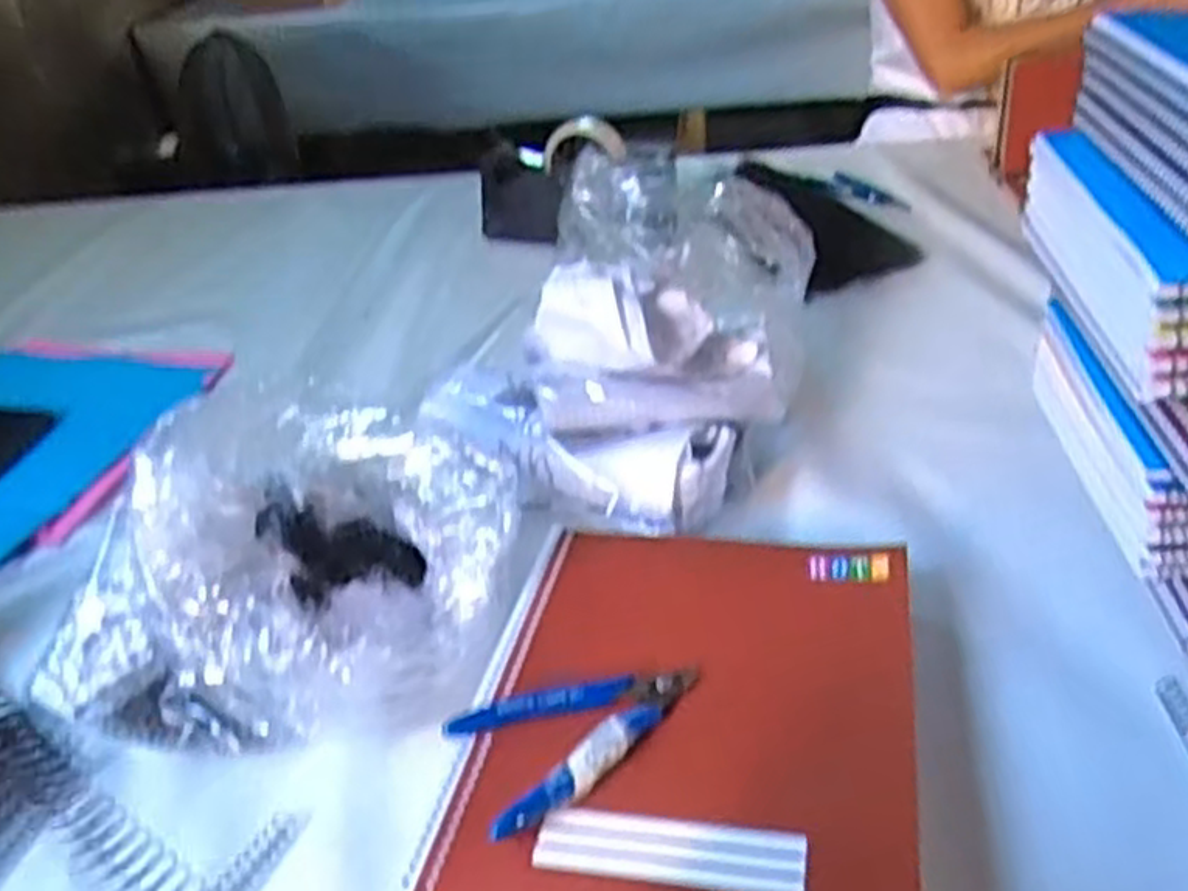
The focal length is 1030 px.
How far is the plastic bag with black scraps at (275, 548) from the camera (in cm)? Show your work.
Edge pixels: (31, 698), (518, 474)
Actual size ~ 28.4 cm
Size in the image = sqrt((518 - 31)**2 + (698 - 474)**2) = 536 px
Depth = focal length * actual size / size in the image = 1030 * 28.4 / 536 = 54.6 cm
